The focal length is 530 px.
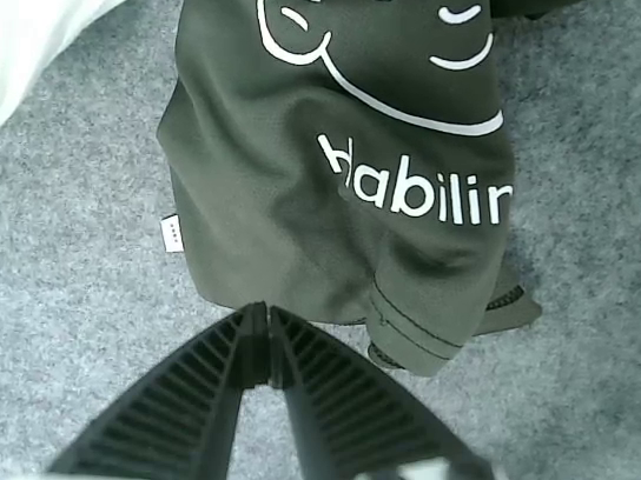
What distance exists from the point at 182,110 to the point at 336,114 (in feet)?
0.163

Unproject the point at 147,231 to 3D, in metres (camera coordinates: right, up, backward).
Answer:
(-0.060, 0.003, -0.185)

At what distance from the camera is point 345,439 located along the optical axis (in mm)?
90

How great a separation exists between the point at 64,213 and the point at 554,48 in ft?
0.559

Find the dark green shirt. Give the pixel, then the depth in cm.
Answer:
(337, 120), 15.5 cm

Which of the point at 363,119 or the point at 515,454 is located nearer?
the point at 363,119

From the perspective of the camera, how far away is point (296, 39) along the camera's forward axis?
0.150 m

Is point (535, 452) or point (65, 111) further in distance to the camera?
point (535, 452)

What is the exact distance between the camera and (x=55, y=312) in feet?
0.623

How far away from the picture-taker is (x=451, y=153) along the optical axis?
15.4 centimetres

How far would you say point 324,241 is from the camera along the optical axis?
6.66 inches

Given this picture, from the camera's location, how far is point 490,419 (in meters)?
0.230

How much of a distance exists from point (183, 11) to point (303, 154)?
0.055m

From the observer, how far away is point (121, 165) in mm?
178

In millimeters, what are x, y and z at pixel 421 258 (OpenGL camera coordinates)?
(30, -5, -163)

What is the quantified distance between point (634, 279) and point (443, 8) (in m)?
0.133

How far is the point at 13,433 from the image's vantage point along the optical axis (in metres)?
0.202

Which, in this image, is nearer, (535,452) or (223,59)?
(223,59)
